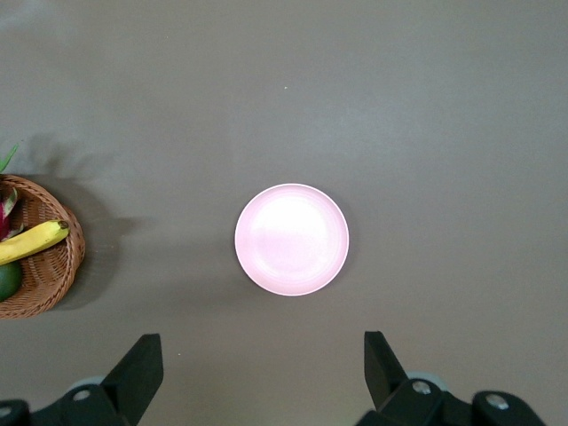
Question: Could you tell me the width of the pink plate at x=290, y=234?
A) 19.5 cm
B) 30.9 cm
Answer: A

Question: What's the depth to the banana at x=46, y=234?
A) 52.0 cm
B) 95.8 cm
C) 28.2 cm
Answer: A

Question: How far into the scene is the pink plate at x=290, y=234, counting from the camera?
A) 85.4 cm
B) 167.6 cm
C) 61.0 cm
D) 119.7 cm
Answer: C

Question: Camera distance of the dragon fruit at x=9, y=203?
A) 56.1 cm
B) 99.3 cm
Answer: A

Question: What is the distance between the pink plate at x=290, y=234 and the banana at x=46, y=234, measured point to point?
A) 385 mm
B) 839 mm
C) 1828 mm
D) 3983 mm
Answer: A

